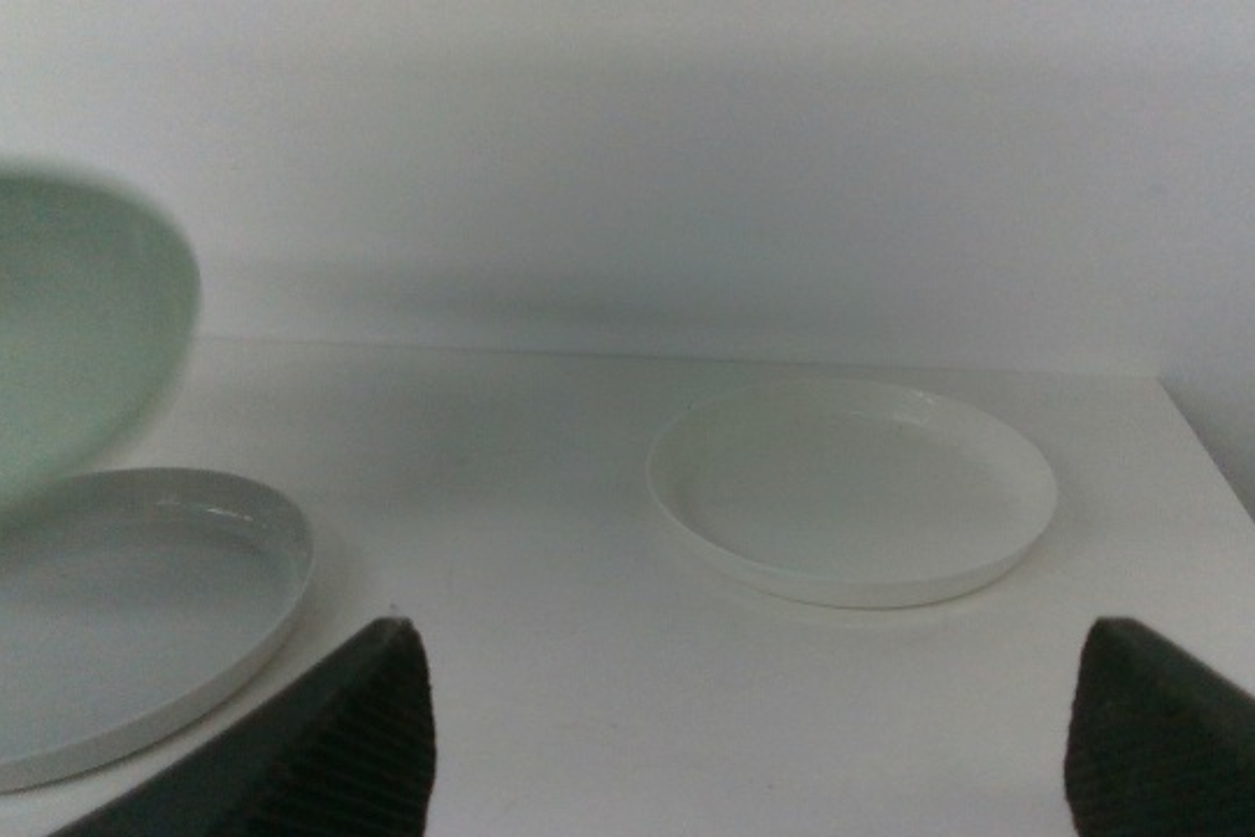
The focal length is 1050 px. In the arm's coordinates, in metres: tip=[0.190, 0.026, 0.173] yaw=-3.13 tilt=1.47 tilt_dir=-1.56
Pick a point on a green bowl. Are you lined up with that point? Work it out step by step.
Green bowl: at (75, 266)
Where the gripper would land if lowered vertically: below the picture
Offset right in the picture ~ -0.246 m
Offset up in the picture ~ 0.294 m
Picture right, in the arm's axes = (cos(yaw), sin(yaw)) = (cos(-3.13), sin(-3.13)) = (-1.000, -0.012)
Picture up, in the arm's axes = (-sin(yaw), cos(yaw)) = (0.012, -1.000)
Move = offset right * picture right + offset up * picture up = -0.246 * (-1.000, -0.012) + 0.294 * (0.012, -1.000) = (0.250, -0.291) m
Goal = tip + move = (0.190, 0.026) + (0.250, -0.291) = (0.440, -0.265) m
Distance to move = sqrt(0.250**2 + (-0.291)**2) = 0.384 m
Lined up (within 0.02 m)? 0.384 >= 0.02, so no
